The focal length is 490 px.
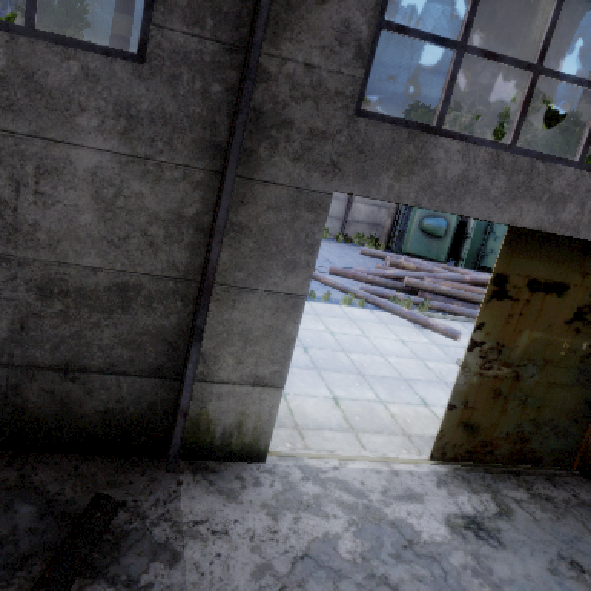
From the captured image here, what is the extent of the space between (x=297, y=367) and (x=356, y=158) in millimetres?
5476

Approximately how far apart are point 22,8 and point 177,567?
74.4 feet

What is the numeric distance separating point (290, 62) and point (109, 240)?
2843mm

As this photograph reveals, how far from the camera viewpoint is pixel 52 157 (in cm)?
490

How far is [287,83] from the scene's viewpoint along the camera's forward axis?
526cm

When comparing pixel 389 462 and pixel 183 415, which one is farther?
pixel 389 462

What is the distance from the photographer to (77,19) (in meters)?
20.0

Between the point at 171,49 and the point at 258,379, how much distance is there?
4146 millimetres

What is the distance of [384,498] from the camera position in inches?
281

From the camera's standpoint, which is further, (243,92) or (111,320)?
(111,320)

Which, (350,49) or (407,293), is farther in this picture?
(407,293)

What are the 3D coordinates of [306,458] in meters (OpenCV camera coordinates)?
(0.13, 2.31, 7.49)

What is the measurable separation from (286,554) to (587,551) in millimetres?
4244

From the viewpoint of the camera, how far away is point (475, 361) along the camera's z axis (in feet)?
25.4

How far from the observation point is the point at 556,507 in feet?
26.3

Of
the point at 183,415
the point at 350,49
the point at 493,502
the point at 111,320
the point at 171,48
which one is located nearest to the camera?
the point at 171,48

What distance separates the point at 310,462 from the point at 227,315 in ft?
8.87

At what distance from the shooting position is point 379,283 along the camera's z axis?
683 inches

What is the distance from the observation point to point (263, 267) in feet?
19.7

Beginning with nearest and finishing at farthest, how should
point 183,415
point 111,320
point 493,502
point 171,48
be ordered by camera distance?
1. point 171,48
2. point 111,320
3. point 183,415
4. point 493,502

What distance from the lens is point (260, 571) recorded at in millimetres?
5526

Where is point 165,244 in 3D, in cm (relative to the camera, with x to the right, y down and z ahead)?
(-152, -61, 558)

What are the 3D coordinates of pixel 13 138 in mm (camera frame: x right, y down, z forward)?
(-2925, -1629, 4735)
